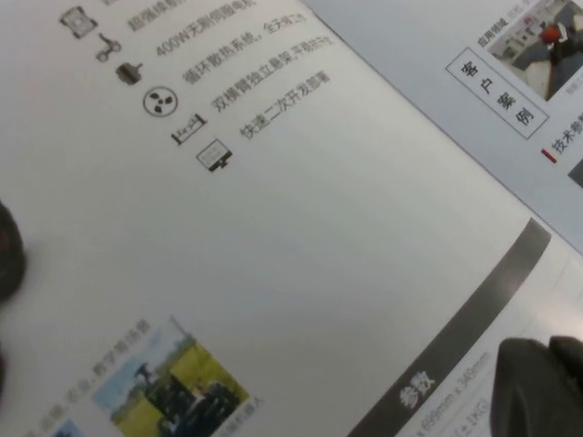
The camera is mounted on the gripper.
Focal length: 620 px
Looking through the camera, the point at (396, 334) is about 166 millimetres away.
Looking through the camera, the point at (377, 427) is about 159 millimetres away.
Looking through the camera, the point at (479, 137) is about 217 millimetres away.
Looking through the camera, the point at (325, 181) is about 181 millimetres away.
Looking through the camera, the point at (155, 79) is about 188 millimetres away.
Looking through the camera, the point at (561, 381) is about 91 millimetres away.
